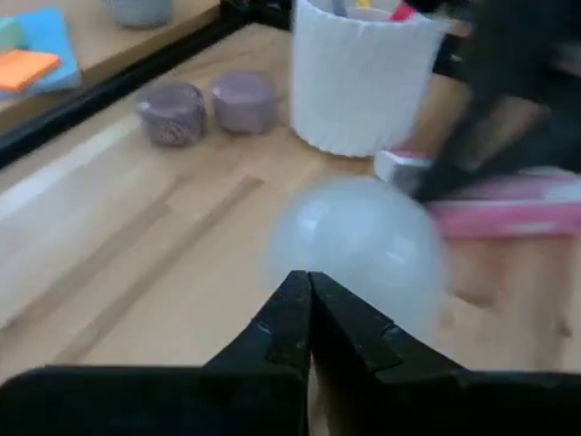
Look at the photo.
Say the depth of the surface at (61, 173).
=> Roughly 12.8 inches from the viewpoint.
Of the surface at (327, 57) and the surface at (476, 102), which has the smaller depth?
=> The surface at (476, 102) is closer.
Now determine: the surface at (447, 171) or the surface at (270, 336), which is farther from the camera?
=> The surface at (447, 171) is more distant.
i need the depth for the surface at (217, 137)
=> Around 14.6 inches.
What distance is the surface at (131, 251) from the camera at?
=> The surface at (131, 251) sits about 10.8 inches away.
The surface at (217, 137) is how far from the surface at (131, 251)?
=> 5.7 inches
